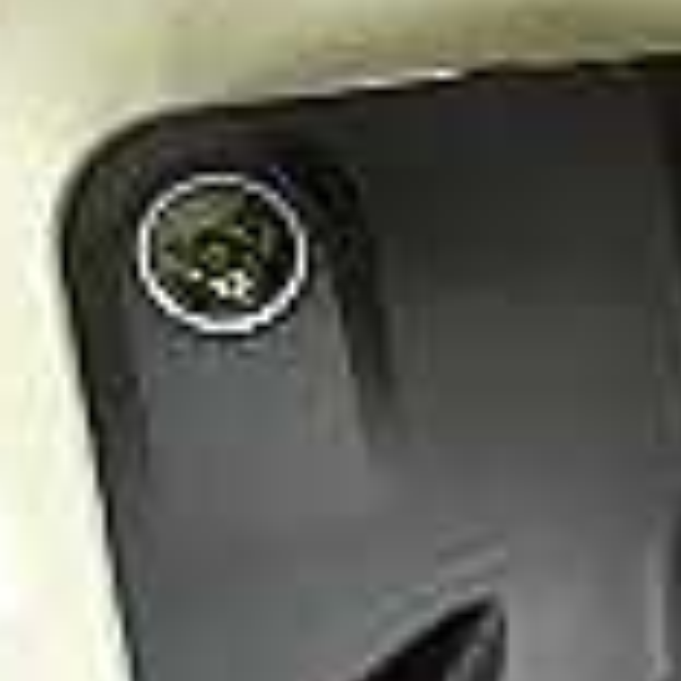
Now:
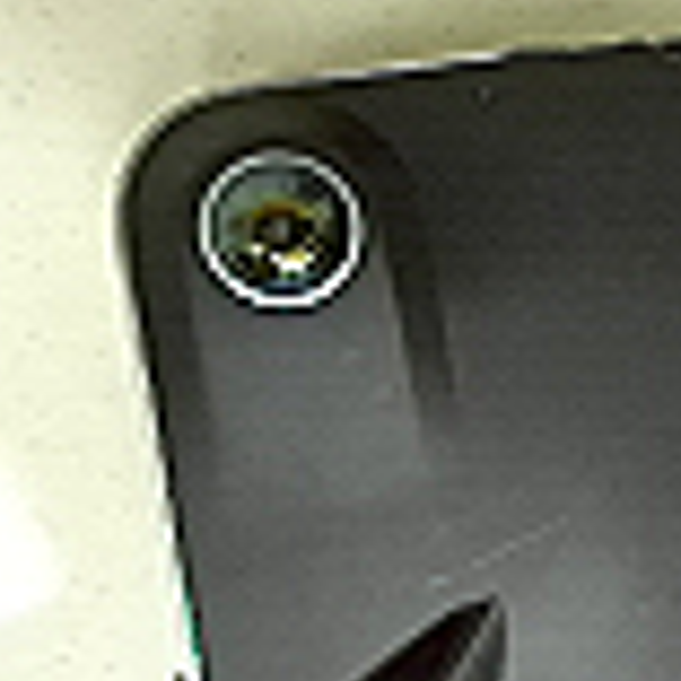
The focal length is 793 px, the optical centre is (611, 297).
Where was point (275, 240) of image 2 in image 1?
[213, 266]
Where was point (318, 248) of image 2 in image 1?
[257, 275]
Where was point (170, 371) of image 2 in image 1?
[107, 398]
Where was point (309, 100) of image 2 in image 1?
[259, 118]
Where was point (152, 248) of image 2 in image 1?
[90, 272]
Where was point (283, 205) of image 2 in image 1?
[222, 230]
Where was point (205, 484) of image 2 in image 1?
[143, 511]
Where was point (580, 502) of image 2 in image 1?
[532, 525]
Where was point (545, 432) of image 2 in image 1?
[496, 454]
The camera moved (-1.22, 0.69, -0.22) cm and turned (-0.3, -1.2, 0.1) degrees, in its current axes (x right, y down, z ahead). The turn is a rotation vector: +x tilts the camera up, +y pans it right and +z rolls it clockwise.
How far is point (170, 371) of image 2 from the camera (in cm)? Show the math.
Match in image 1: (107, 398)
Lens distortion: small
With the camera's turn undone = (107, 398) rotated by (0.3, 1.2, -0.1) degrees = (131, 393)
Parallax in x = 131 - 170 = -39 px
Pixels from centre = 131 - 611 = -480 px
Depth = (focal length × move right - pixels from centre × move ahead) / parallax = (793 × (-1.22) - (-480) × (-0.22)) / (-39) = (-967.46 - 105.6) / (-39) = -1073.06 / (-39) = 27.5 cm
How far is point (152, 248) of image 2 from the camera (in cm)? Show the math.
Match in image 1: (90, 272)
Lens distortion: small
With the camera's turn undone = (90, 272) rotated by (0.3, 1.2, -0.1) degrees = (113, 269)
Parallax in x = 113 - 152 = -39 px
Pixels from centre = 113 - 611 = -498 px
Depth = (focal length × move right - pixels from centre × move ahead) / parallax = (793 × (-1.22) - (-498) × (-0.22)) / (-39) = (-967.46 - 109.56) / (-39) = -1077.02 / (-39) = 27.6 cm
